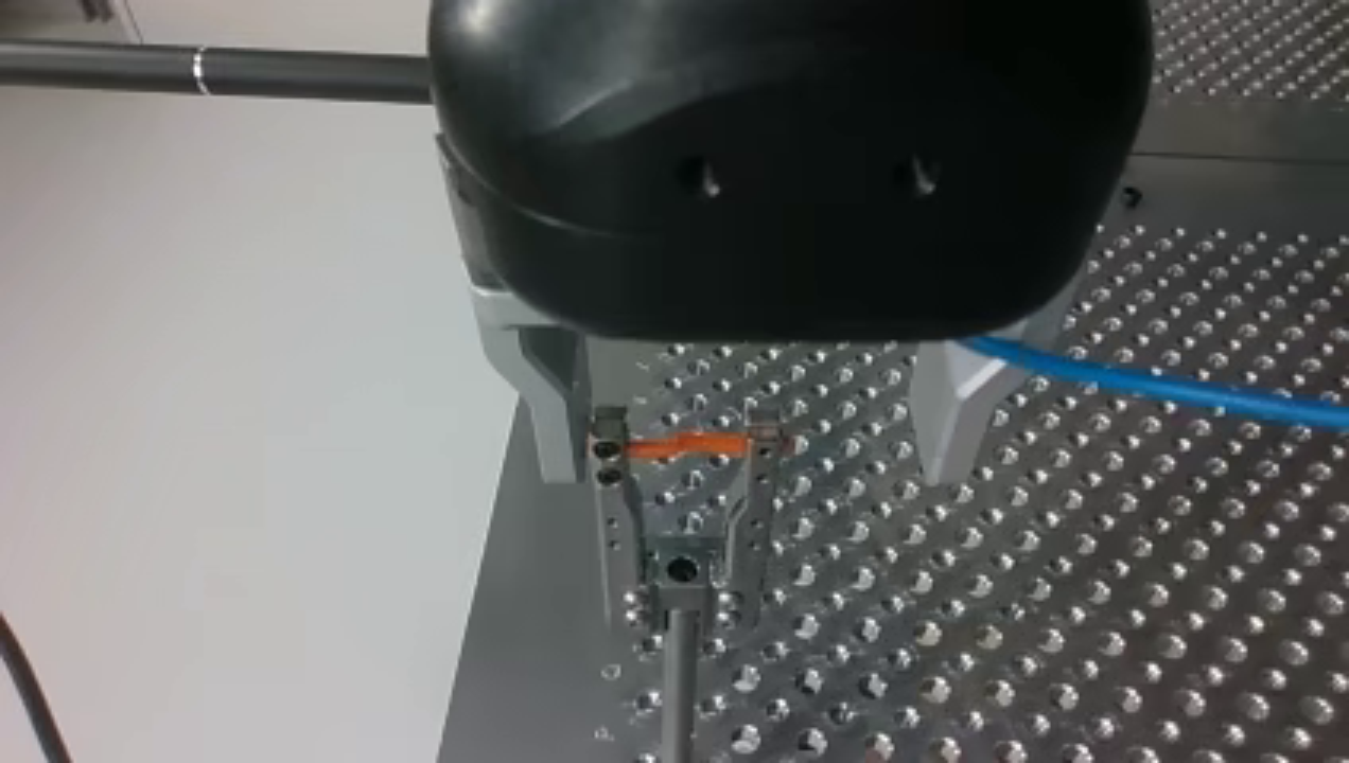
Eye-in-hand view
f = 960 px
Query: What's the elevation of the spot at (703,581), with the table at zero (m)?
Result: 0.123
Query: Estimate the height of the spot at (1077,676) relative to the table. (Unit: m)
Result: 0.000
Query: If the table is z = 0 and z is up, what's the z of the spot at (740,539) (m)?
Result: 0.136
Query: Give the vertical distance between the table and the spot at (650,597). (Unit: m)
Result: 0.117
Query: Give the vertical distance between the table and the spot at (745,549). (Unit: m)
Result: 0.132
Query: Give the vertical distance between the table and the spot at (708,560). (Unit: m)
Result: 0.124
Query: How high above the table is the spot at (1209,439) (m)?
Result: 0.000
